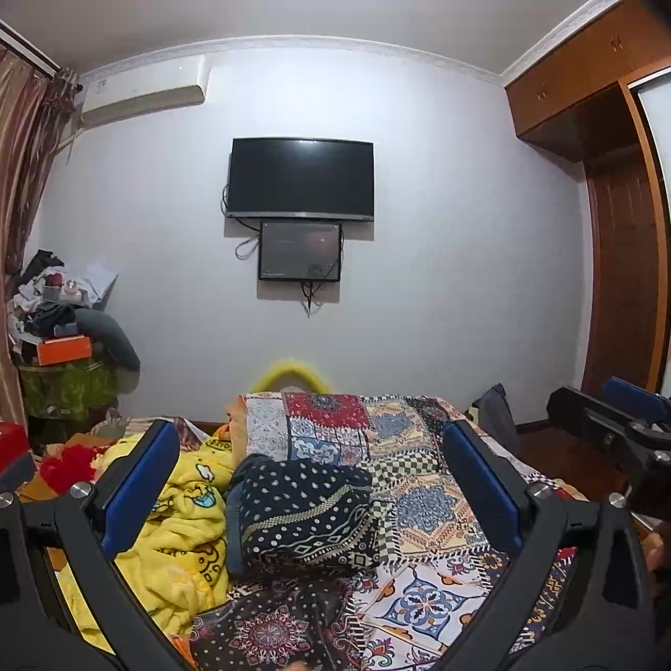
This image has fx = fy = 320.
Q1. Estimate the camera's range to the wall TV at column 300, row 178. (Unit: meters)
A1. 1.404 m

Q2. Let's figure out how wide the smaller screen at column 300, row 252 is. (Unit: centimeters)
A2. 39.8 cm

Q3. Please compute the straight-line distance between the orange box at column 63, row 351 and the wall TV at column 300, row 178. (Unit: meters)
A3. 1.361 m

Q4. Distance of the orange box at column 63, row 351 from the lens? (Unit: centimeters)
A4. 105.8 cm

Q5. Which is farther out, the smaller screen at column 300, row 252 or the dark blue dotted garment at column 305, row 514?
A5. The smaller screen

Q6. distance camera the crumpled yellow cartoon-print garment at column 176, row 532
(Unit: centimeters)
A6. 38.2 cm

